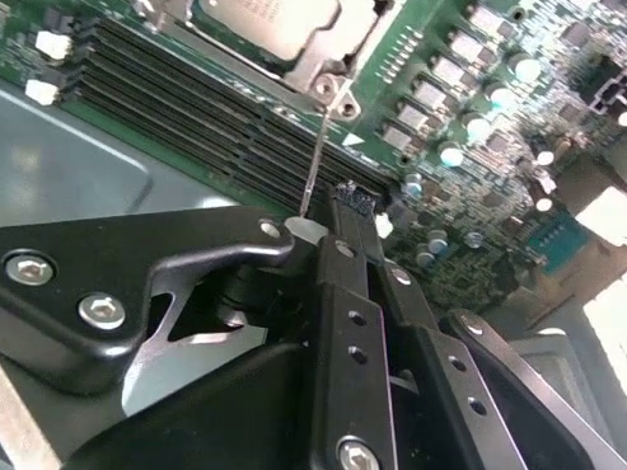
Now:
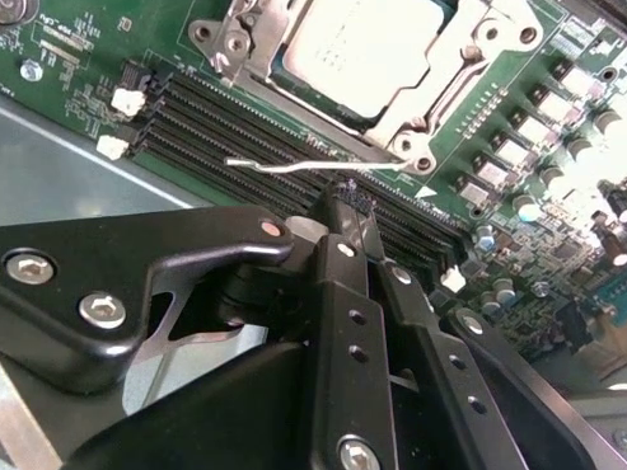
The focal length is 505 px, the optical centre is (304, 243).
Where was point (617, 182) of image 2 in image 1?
[537, 126]
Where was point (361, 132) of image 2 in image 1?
[281, 76]
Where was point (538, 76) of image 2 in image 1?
[450, 18]
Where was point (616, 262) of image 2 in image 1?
[539, 207]
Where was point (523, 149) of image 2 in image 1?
[441, 92]
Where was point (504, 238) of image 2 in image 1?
[432, 186]
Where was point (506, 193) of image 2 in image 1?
[431, 140]
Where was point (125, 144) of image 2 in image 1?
[54, 89]
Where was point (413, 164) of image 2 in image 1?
[338, 110]
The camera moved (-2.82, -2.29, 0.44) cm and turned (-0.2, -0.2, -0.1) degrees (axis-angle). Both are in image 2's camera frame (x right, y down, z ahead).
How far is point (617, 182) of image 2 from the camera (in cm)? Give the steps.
In image 1: (537, 126)
Lens distortion: small
Corrected for the turn = (537, 126) rotated by (0.2, 0.2, 0.1) degrees = (540, 124)
Shift in x = 540 - 617 = -77 px
Pixels from centre = 540 - 304 = 236 px
Depth = (focal length × move right - pixels from centre × move ahead) / shift = (505 × (-2.82) - 236 × 0.44) / (-77) = (-1424.1 - 103.84) / (-77) = -1527.94 / (-77) = 19.8 cm
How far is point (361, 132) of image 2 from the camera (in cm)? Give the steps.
In image 1: (281, 76)
Lens distortion: small
Corrected for the turn = (281, 76) rotated by (0.2, 0.2, 0.1) degrees = (283, 74)
Shift in x = 283 - 361 = -78 px
Pixels from centre = 283 - 304 = -21 px
Depth = (focal length × move right - pixels from centre × move ahead) / shift = (505 × (-2.82) - (-21) × 0.44) / (-78) = (-1424.1 - (-9.24)) / (-78) = -1414.86 / (-78) = 18.1 cm
